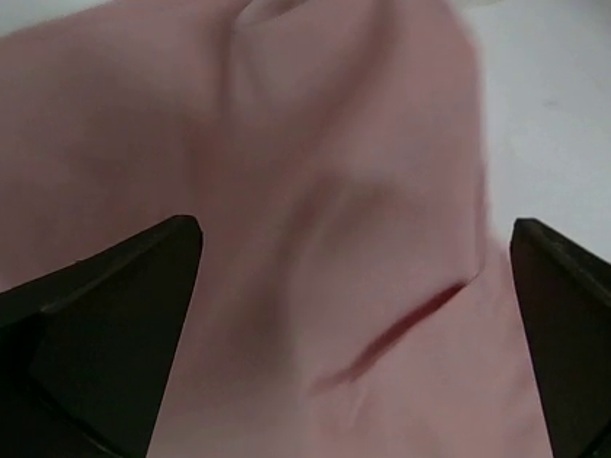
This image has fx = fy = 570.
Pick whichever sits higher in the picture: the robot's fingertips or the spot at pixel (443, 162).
The spot at pixel (443, 162).
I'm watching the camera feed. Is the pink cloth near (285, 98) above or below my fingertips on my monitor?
Above.
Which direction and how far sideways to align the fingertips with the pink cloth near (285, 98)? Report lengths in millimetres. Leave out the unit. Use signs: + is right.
-32
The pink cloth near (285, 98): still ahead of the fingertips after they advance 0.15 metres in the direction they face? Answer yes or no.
No.
